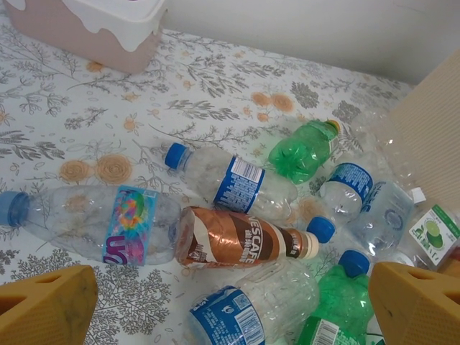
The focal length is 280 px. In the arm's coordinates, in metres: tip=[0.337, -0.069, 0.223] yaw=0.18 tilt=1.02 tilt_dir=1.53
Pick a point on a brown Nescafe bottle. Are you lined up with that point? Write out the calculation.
Brown Nescafe bottle: at (244, 241)
Where the gripper would land if lowered straight down: (161, 319)
Error right in the image ≈ 0.066 m
Error up in the image ≈ 0.065 m
Image right, in the arm's axes = (cos(yaw), sin(yaw)) = (cos(0.18), sin(0.18)) = (0.984, 0.179)
Image up, in the arm's axes = (-sin(yaw), cos(yaw)) = (-0.179, 0.984)
Move = error right × image right + error up × image up = 0.066 × (0.984, 0.179) + 0.065 × (-0.179, 0.984) = (0.053, 0.076) m
New position = tip + move = (0.337, -0.069) + (0.053, 0.076) = (0.390, 0.007) m
Length of the move = √(0.053² + 0.076²) = 0.093 m
Lined up (within 0.02 m)? 0.093 ≥ 0.02, so no
